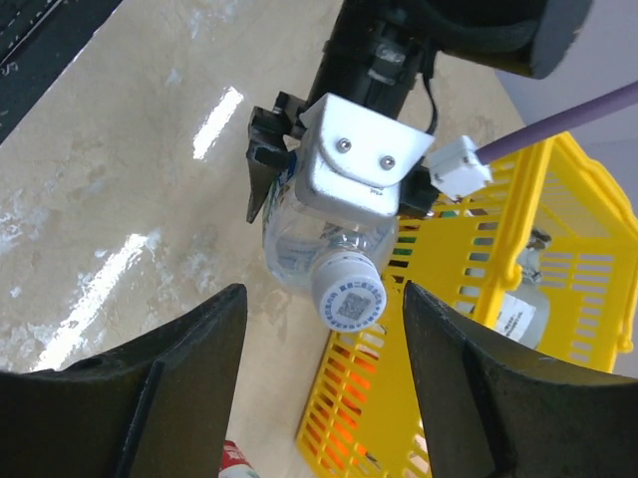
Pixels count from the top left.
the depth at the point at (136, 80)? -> Around 366 mm
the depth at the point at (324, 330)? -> Around 520 mm
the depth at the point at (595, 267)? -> Around 542 mm
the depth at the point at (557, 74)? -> Around 661 mm
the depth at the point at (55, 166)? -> Around 336 mm
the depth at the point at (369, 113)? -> Around 162 mm
